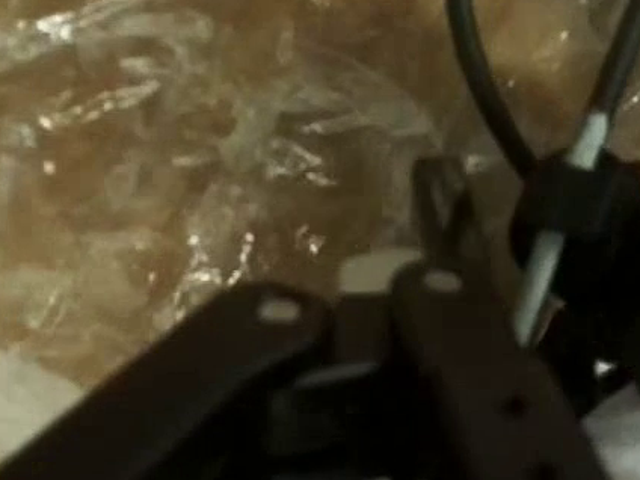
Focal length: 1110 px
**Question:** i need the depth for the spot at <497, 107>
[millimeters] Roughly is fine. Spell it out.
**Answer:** one hundred eighty-seven millimetres

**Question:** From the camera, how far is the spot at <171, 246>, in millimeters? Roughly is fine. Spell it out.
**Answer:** one hundred ninety millimetres

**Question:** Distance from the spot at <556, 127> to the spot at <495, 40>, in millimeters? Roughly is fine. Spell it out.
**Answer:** twenty-one millimetres

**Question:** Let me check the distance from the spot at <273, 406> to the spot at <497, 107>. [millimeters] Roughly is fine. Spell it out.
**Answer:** eighty-eight millimetres

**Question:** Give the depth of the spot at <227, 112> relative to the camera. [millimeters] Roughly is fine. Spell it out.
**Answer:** one hundred eighty-three millimetres

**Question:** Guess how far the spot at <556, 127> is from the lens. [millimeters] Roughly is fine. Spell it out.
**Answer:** two hundred three millimetres

